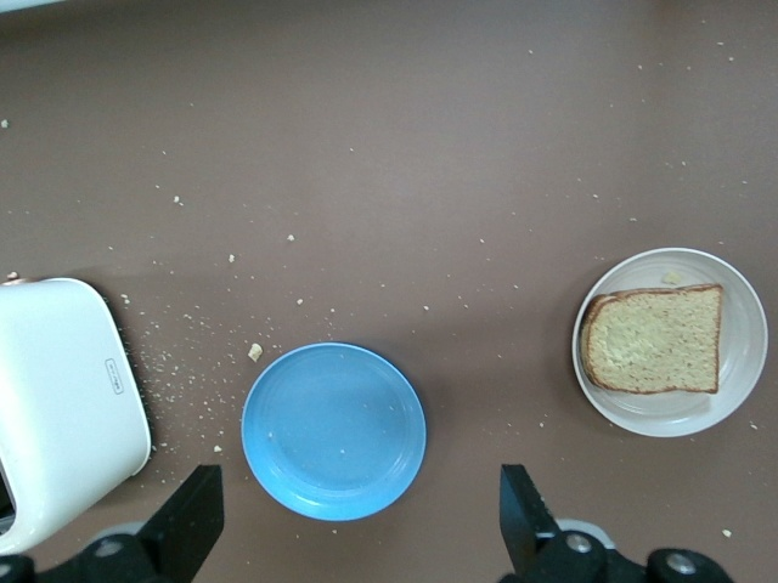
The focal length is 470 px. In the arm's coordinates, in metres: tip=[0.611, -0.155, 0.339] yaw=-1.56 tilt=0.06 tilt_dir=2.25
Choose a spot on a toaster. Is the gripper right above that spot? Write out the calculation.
Toaster: at (60, 406)
Going straight down, the gripper lands at: (399, 313)
Gap right in the picture ≈ -0.291 m
Gap up in the picture ≈ -0.058 m
Picture right, in the arm's axes = (cos(yaw), sin(yaw)) = (cos(-1.56), sin(-1.56)) = (0.011, -1.000)
Picture up, in the arm's axes = (-sin(yaw), cos(yaw)) = (1.000, 0.011)
Move = gap right × picture right + gap up × picture up = -0.291 × (0.011, -1.000) + (-0.058) × (1.000, 0.011) = (-0.061, 0.290) m
Goal = tip + move = (0.611, -0.155) + (-0.061, 0.290) = (0.550, 0.135) m
Length of the move = √((-0.061)² + 0.290²) = 0.296 m
Lined up (within 0.02 m)? 0.296 ≥ 0.02, so no
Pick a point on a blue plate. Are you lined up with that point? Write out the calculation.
Blue plate: at (334, 430)
Going straight down, the gripper lands at: (399, 313)
Gap right in the picture ≈ -0.072 m
Gap up in the picture ≈ -0.128 m
Picture right, in the arm's axes = (cos(yaw), sin(yaw)) = (cos(-1.56), sin(-1.56)) = (0.011, -1.000)
Picture up, in the arm's axes = (-sin(yaw), cos(yaw)) = (1.000, 0.011)
Move = gap right × picture right + gap up × picture up = -0.072 × (0.011, -1.000) + (-0.128) × (1.000, 0.011) = (-0.129, 0.071) m
Goal = tip + move = (0.611, -0.155) + (-0.129, 0.071) = (0.482, -0.084) m
Length of the move = √((-0.129)² + 0.071²) = 0.147 m
Lined up (within 0.02 m)? 0.147 ≥ 0.02, so no
